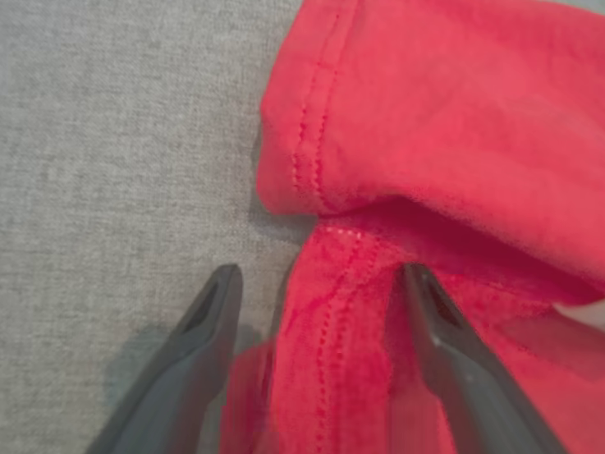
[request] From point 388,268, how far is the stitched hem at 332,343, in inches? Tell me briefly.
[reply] The distance is about 1.0 inches.
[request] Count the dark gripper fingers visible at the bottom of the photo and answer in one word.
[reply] Two
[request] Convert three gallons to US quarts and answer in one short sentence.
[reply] Three US gallons equal 12 US quarts.
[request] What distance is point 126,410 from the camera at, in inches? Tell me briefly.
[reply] Roughly 2.6 inches.
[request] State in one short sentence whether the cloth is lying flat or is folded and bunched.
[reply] The cloth is folded and bunched up.
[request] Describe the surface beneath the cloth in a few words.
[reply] Grey woven fabric surface
